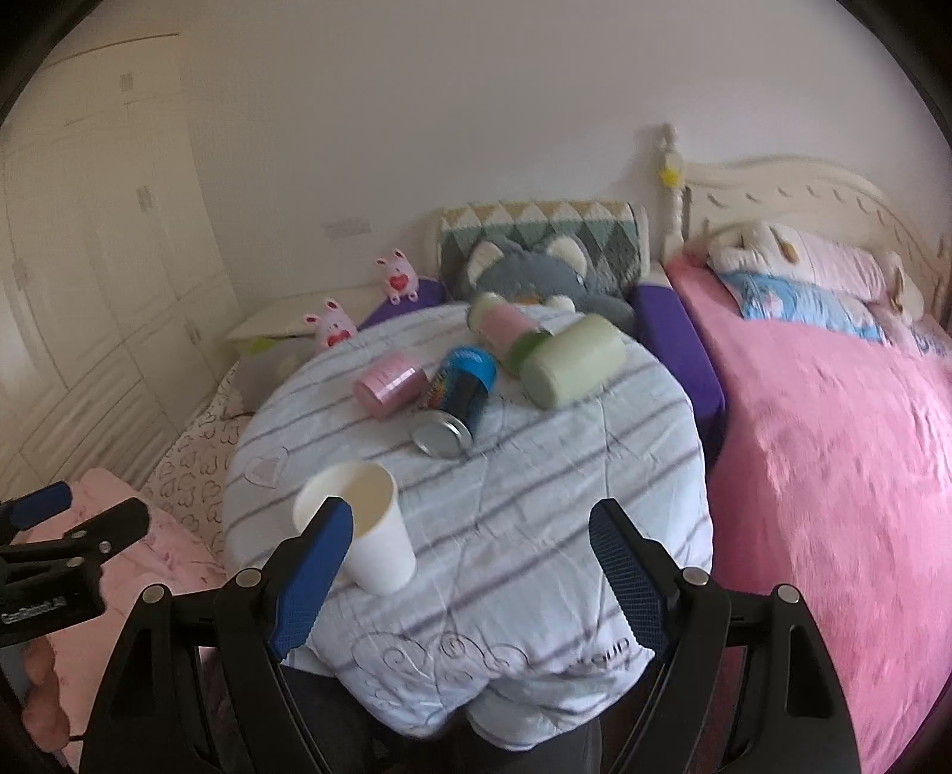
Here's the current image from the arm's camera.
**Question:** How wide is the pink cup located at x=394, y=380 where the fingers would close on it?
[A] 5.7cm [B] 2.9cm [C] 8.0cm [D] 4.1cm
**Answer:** [C]

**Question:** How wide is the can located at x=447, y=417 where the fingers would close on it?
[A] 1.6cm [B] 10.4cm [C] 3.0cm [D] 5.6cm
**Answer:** [D]

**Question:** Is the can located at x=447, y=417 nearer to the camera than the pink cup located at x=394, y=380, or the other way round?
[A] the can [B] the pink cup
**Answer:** [A]

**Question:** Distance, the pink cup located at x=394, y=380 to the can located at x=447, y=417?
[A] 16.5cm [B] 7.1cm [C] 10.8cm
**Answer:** [C]

